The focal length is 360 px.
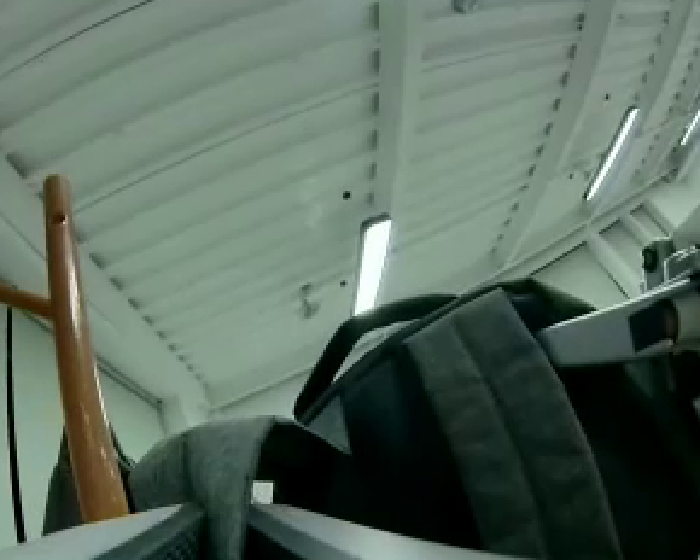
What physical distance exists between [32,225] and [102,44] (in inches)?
32.29

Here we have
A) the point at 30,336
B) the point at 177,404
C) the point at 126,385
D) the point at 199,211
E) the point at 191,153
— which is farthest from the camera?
the point at 177,404

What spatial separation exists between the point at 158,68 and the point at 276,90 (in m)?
0.565

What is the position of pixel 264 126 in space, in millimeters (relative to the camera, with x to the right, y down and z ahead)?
(-384, -772, 1751)

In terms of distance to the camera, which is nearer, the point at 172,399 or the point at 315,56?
the point at 315,56

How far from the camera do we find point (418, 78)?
1814 mm

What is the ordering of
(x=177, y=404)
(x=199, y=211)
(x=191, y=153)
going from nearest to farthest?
(x=191, y=153) → (x=199, y=211) → (x=177, y=404)

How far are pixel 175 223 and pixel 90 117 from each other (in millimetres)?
748

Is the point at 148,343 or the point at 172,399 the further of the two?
the point at 172,399

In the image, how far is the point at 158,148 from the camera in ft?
4.869

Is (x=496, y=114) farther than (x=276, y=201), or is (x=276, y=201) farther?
(x=496, y=114)

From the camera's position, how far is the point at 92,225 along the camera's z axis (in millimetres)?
1519

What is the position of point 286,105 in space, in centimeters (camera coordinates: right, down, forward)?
(-26.7, -86.1, 172.9)

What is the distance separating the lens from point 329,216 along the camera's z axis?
2.509 metres

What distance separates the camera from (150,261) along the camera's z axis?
191.1 cm

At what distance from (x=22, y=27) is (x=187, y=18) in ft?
2.015

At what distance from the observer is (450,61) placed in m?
2.079

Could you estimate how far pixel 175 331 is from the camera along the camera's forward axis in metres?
2.499

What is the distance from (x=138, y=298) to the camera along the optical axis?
6.731ft

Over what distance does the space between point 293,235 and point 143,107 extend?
1.298m

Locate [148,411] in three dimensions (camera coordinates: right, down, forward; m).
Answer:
(-1.463, 0.992, 2.311)

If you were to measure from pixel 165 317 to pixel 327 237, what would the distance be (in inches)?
50.97

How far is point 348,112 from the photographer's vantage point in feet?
6.472
